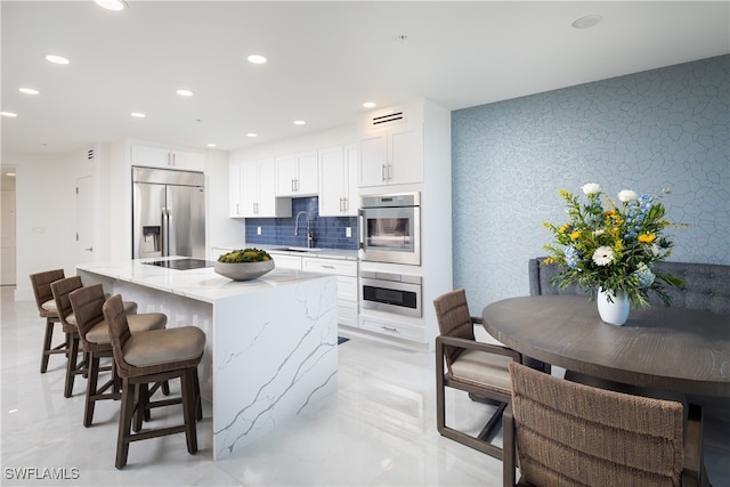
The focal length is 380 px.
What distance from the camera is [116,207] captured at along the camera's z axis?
209 inches

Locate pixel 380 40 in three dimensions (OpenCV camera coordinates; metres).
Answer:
(0.10, -1.35, 2.50)

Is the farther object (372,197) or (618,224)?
(372,197)

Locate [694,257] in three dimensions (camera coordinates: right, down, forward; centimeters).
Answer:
(254, 11, 290)

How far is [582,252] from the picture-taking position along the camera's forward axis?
1804 millimetres

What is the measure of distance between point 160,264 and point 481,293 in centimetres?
316

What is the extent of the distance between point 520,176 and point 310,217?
9.68 feet

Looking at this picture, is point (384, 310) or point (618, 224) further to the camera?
point (384, 310)

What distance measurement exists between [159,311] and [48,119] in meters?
2.97

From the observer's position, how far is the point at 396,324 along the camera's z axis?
3.91m

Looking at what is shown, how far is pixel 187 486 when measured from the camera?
1822 mm

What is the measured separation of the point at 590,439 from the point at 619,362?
0.45m

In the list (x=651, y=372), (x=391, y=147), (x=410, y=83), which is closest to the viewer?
(x=651, y=372)

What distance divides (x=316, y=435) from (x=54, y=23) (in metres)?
2.95

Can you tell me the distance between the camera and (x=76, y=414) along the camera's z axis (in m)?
2.48

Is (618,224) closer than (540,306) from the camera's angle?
Yes

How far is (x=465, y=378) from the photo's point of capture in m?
2.08

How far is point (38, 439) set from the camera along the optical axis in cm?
220

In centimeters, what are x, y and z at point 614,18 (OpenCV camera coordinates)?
(150, -135, 226)

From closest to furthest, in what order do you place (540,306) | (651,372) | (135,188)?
(651,372)
(540,306)
(135,188)

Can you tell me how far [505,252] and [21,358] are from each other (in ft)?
15.5

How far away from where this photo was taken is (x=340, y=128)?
467cm

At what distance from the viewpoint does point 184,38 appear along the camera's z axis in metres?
2.45
